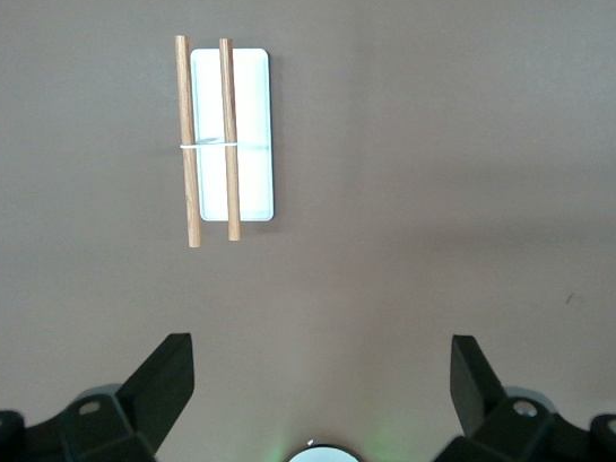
- What move in the gripper's own frame would carry the fingertips to the rack at (227, 141)? Use cm. Answer in a sentence.
- Your fingertips get to the rack at (227, 141) if you move the hand 13.4cm left, 9.5cm up and 36.2cm forward.
